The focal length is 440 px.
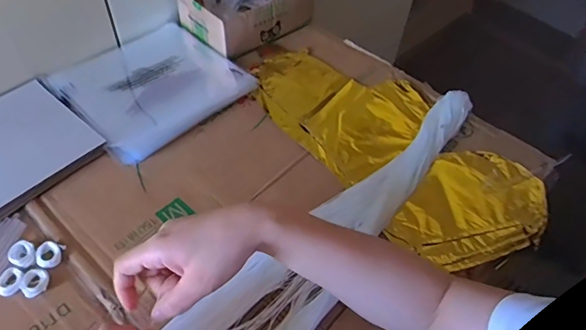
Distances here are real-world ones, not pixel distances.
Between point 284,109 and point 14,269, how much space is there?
1.229 ft

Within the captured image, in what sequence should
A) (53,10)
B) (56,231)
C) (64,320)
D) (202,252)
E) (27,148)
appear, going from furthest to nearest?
(53,10) → (27,148) → (56,231) → (64,320) → (202,252)

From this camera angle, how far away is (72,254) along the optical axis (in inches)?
18.74

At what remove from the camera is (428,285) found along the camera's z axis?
0.400 meters

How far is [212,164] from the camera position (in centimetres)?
56.1

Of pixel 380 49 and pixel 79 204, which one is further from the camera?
pixel 380 49

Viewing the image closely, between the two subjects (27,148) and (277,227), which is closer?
(277,227)

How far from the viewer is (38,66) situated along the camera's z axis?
2.128ft

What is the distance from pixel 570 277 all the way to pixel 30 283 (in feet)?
2.917

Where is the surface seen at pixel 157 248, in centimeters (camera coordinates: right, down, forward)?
(-9.9, 6.1, 32.4)

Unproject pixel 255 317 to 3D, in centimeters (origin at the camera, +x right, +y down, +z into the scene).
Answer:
(-3.8, 15.4, 45.0)

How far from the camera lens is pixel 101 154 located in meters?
0.556

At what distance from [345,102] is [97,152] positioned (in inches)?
13.34

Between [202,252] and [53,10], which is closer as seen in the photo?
[202,252]

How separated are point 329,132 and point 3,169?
0.405 meters

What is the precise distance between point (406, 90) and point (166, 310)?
49.5 centimetres

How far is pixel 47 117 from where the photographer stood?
581mm

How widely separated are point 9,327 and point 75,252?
0.292 feet

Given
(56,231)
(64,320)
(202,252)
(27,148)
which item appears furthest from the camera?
(27,148)

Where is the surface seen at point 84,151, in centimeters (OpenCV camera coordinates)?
(-25.8, -1.7, 55.2)

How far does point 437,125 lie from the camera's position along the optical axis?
604 millimetres

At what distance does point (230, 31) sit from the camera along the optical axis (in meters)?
0.650

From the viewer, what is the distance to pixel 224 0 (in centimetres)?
75.7
